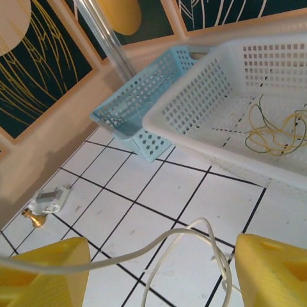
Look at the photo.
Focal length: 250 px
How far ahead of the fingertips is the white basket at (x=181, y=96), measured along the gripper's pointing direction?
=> 0.395 m
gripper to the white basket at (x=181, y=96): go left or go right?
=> right
